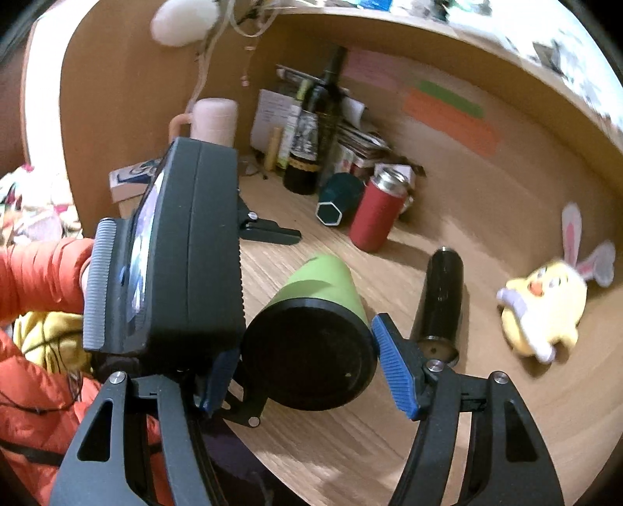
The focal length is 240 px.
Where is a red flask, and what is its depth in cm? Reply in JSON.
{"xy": [384, 199], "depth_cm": 31.3}
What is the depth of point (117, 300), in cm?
9.3
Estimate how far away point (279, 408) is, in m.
0.18
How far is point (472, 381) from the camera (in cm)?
6.6
